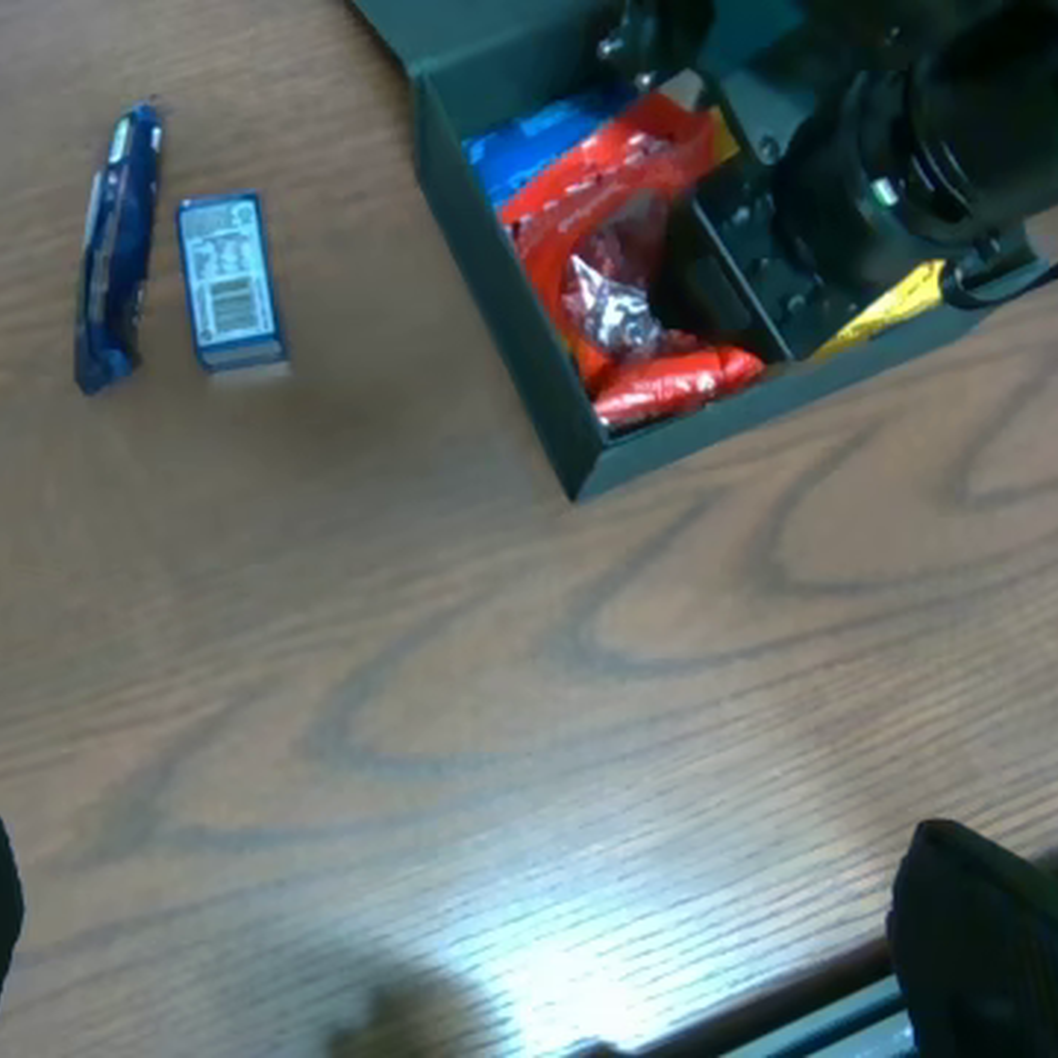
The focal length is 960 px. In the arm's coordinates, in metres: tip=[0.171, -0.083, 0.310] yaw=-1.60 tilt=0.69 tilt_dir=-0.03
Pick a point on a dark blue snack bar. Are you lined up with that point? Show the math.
Dark blue snack bar: pixel (121, 210)
Where the gripper would land if lowered vertically: (436, 782)
Error right in the picture ≈ -0.149 m
Error up in the picture ≈ 0.255 m
Picture right, in the arm's axes = (cos(yaw), sin(yaw)) = (cos(-1.60), sin(-1.60)) = (-0.029, -1.000)
Picture up, in the arm's axes = (-sin(yaw), cos(yaw)) = (1.000, -0.029)
Move = error right × picture right + error up × picture up = -0.149 × (-0.029, -1.000) + 0.255 × (1.000, -0.029) = (0.259, 0.142) m
New position = tip + move = (0.171, -0.083) + (0.259, 0.142) = (0.430, 0.059) m
Length of the move = √(0.259² + 0.142²) = 0.295 m
Lined up (within 0.02 m)? 0.295 ≥ 0.02, so no
